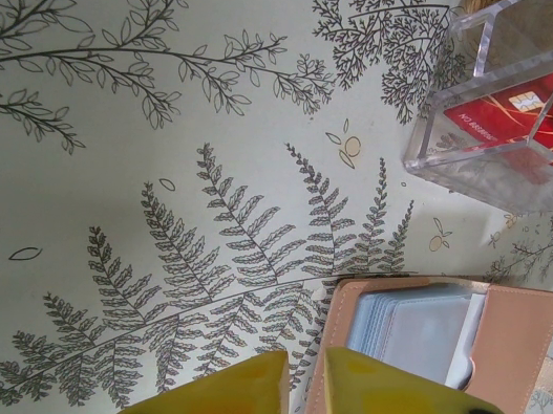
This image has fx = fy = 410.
What's the z-distance of the spot at [191, 169] from the camera? Use cm. Roughly is fine.
Answer:
12
The spot at [475, 370] vs the spot at [319, 389], which is nearer the lens?
Answer:
spot at [319, 389]
For the spot at [431, 274] and the spot at [168, 288], whose distance to the camera is larger?
Answer:
spot at [431, 274]
